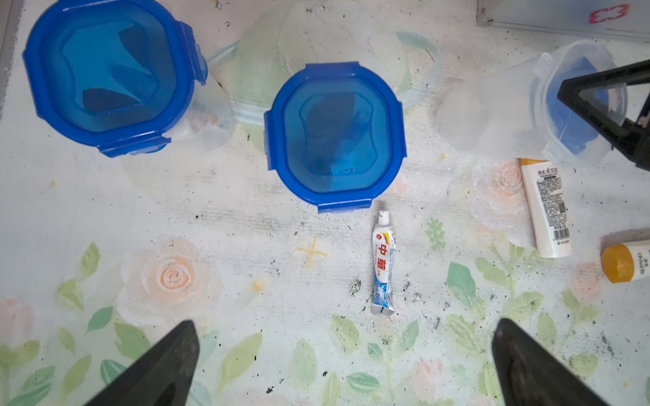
500 mm: is the spot at (599, 247) farther than that from the camera? -> No.
How far does the spot at (395, 321) lie from the point of view of this shot? No need to be exact. -> Roughly 339 mm.
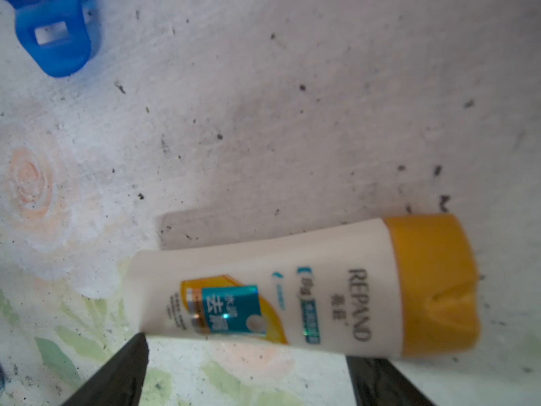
200 mm: is the spot at (221, 275) farther than that from the camera? -> No.
How far does the spot at (308, 227) lie from the point of view of this shot? No need to be exact. -> Roughly 97 mm.
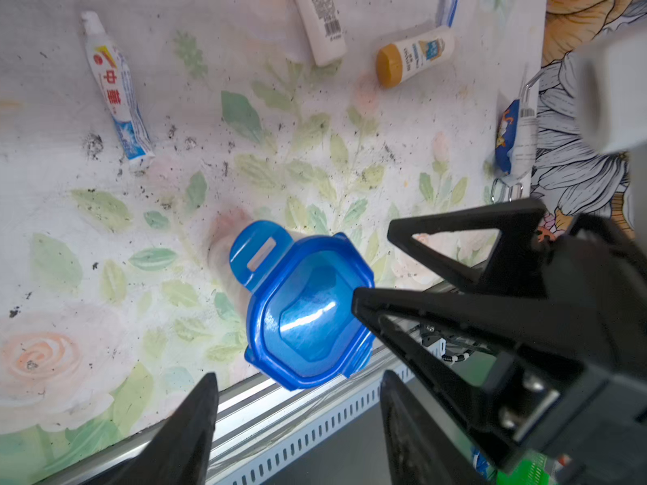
200 mm: is the spot at (248, 108) farther than that from the camera? -> Yes.
How far does the spot at (273, 94) lie from the point of view of this shot? No need to be exact. -> Roughly 268 mm.
